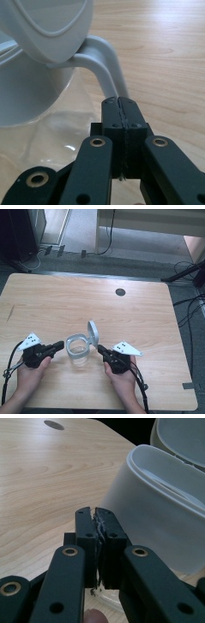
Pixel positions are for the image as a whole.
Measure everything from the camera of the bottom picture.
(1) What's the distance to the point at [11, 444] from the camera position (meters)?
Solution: 0.268 meters.
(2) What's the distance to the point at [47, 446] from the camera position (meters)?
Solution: 0.317 meters.
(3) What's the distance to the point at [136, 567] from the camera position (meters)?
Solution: 0.068 meters.
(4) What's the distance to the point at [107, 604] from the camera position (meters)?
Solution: 0.150 meters.
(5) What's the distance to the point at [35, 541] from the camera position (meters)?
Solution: 0.163 meters.
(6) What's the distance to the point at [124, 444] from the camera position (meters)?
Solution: 0.542 meters.
